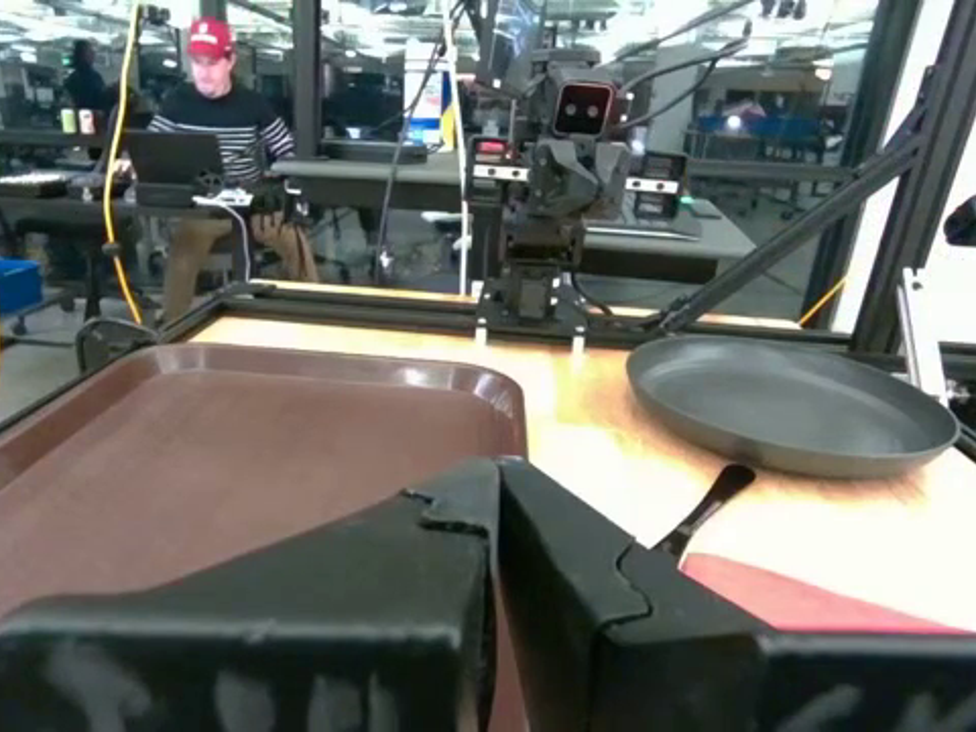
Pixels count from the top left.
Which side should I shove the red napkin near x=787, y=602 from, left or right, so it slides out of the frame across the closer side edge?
Left
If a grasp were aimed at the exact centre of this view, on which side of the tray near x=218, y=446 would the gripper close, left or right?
Right
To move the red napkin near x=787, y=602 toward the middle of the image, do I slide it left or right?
Left
